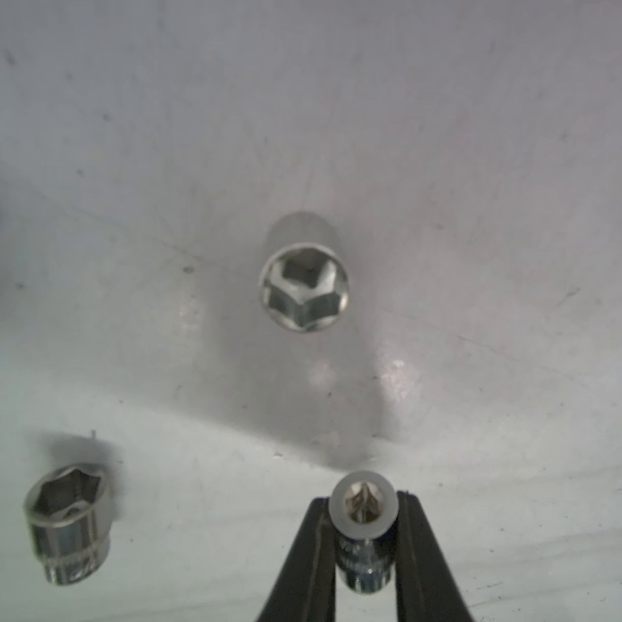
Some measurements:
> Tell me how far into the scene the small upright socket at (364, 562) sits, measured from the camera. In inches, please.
Somewhere near 3.1 inches.
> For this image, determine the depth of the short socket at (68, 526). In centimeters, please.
I'd say 8.0 centimeters.
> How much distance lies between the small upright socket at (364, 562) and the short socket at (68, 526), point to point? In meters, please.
Looks like 0.068 meters.
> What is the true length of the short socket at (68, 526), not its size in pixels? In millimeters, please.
I'd say 27 millimeters.
